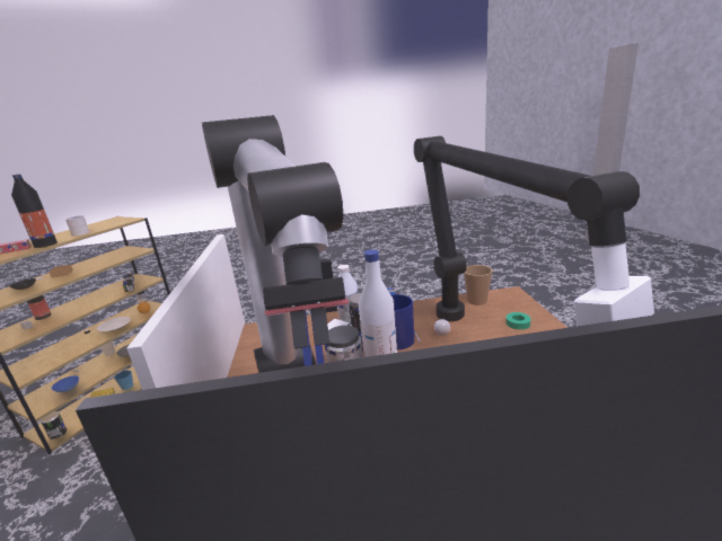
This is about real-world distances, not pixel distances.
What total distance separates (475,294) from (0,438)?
2.362m

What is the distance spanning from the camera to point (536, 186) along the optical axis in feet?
2.190

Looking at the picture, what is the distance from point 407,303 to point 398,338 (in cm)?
9.8

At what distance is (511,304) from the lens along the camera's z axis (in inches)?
45.83

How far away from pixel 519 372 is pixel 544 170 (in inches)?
13.98

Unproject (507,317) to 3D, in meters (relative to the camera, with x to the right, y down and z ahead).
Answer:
(0.395, 0.127, 1.065)

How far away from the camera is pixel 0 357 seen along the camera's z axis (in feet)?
5.275

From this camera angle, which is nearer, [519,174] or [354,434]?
[354,434]

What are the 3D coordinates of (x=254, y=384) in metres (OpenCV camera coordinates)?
(-0.122, 0.131, 0.450)

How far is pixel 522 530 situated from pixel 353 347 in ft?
1.482

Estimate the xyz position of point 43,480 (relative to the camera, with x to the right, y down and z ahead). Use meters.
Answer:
(-1.344, 0.890, 1.666)

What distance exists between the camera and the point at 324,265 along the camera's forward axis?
7.912ft

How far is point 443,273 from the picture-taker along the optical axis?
3.452ft

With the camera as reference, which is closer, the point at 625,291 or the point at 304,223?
the point at 304,223

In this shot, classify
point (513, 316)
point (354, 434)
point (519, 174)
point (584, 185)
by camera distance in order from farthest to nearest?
point (513, 316) → point (519, 174) → point (584, 185) → point (354, 434)

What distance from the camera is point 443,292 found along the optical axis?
1.099m

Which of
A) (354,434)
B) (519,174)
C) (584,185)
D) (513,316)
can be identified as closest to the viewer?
(354,434)

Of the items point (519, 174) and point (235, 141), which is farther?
point (519, 174)

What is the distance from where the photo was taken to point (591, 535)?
0.626m

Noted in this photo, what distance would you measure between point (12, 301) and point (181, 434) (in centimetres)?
171.4

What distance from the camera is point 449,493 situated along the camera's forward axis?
1.813 ft

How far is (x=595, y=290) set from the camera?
0.600 m

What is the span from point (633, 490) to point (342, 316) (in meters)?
0.724
